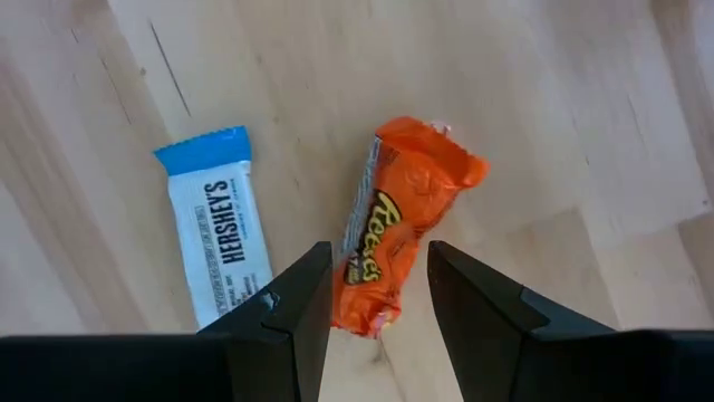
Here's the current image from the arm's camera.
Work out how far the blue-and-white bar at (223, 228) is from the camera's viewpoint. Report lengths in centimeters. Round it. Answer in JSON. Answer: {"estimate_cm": 13}
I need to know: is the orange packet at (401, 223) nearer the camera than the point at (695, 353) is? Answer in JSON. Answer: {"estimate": false}
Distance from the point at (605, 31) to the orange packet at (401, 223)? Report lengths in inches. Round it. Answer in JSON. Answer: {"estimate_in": 4}
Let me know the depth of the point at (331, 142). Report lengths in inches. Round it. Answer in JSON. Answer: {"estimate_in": 5}
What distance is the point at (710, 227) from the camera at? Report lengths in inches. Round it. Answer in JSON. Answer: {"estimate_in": 5}
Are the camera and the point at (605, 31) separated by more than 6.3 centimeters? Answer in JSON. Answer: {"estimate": true}
